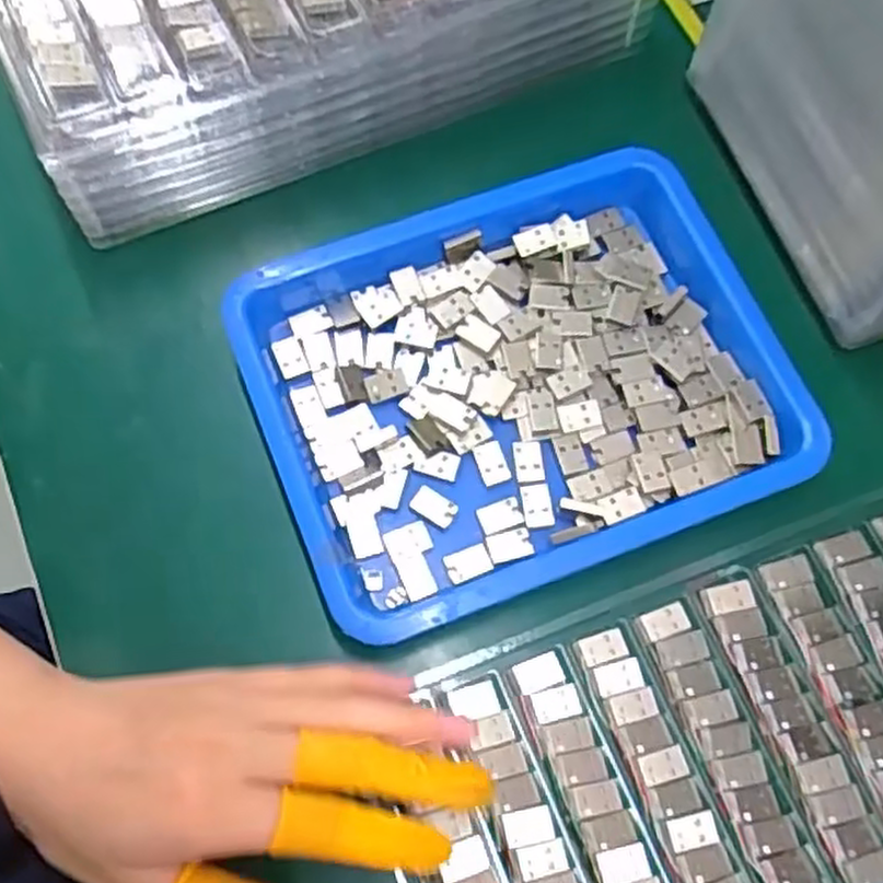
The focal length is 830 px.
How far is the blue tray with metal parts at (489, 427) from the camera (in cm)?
35.7
